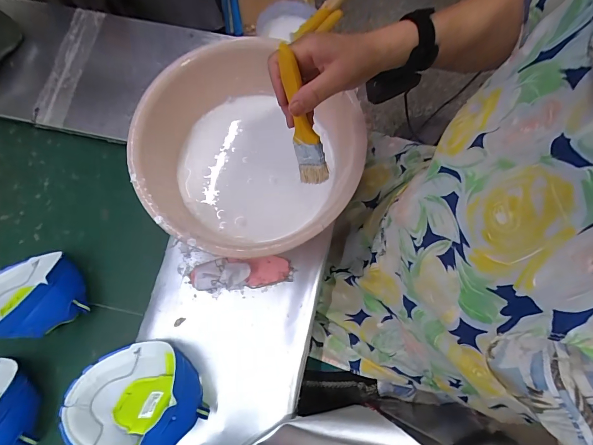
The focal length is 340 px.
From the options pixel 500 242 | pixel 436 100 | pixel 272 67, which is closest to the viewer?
pixel 500 242

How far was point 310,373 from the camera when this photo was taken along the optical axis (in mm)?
560

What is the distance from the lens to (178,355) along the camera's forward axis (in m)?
0.459

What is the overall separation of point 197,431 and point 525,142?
0.517 metres

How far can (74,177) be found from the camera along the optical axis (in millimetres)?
592

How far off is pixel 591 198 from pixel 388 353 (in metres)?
0.344

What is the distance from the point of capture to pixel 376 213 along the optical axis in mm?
575

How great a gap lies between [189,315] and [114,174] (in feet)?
0.960

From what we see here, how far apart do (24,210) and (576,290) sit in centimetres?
74.8

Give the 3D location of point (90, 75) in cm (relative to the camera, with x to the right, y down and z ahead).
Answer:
(-37.5, -26.7, 61.3)

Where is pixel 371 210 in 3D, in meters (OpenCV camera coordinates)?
(0.129, -0.021, 0.582)

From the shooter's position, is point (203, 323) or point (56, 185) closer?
point (203, 323)

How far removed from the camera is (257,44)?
48.5 centimetres

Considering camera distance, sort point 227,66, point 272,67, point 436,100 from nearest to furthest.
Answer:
point 272,67, point 227,66, point 436,100

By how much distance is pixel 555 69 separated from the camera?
23.0 centimetres

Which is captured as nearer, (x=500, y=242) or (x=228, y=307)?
(x=500, y=242)

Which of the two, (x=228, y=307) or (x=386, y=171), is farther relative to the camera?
(x=386, y=171)

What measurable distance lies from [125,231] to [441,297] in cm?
52.2

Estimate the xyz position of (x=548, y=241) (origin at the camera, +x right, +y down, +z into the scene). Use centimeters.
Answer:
(15.3, 1.2, 20.5)

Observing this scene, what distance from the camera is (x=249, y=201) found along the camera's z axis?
20.84 inches

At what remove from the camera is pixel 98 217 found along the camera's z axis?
585 millimetres

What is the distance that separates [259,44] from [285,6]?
105 mm

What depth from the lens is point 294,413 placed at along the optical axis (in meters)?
0.471
